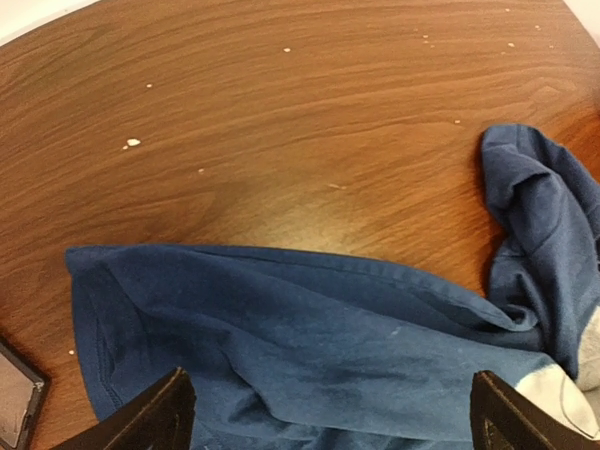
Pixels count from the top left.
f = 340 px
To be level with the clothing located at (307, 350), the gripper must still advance 2.7 in.
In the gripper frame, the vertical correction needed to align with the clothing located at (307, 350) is 2.0 in down.
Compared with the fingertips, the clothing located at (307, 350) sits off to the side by 0.5 in left.
